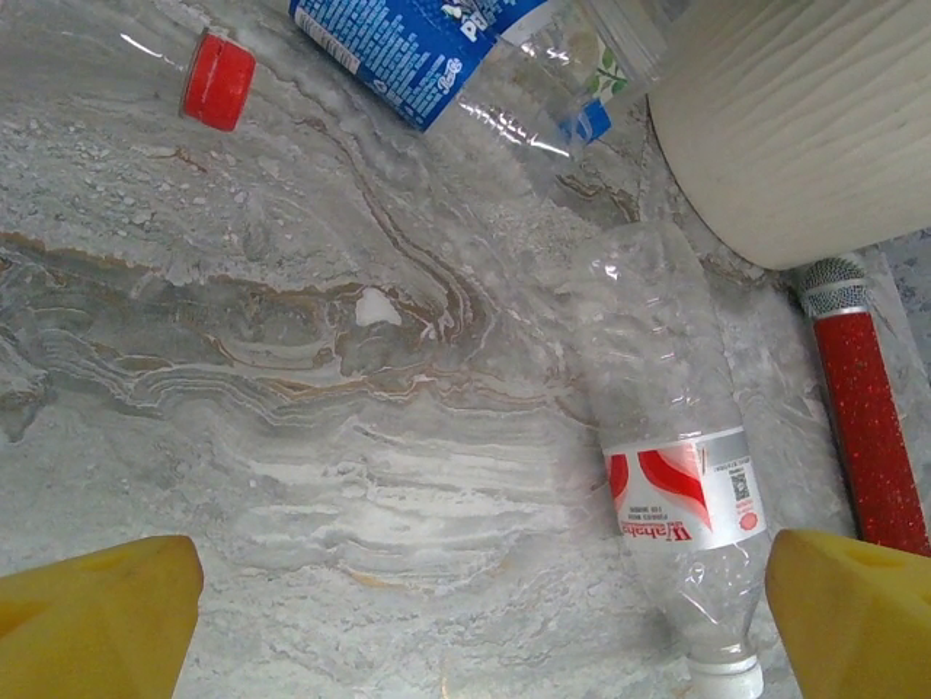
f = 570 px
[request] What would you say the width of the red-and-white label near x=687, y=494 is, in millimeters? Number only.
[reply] 65
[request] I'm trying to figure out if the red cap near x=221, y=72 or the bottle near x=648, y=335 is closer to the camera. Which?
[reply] red cap
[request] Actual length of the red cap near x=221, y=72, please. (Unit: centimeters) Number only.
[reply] 3
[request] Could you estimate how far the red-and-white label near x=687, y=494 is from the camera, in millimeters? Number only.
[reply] 250
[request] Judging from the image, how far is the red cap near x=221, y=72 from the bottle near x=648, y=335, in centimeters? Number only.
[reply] 21
